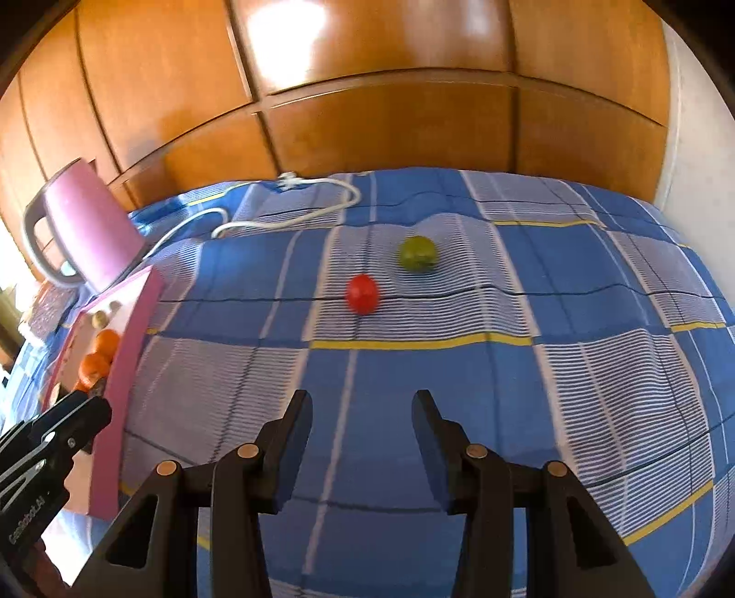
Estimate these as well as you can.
<question>What's the range from the camera to the point at column 226, row 458? Answer in centimetres. Just the number.</question>
<answer>6.8</answer>
<question>Am I right that the point at column 294, row 369 is closer to the camera than the point at column 376, row 482, or not?</question>
<answer>No</answer>
<question>For the point at column 467, row 100 and the point at column 584, row 356, which is farther from the camera?</question>
<answer>point at column 467, row 100</answer>
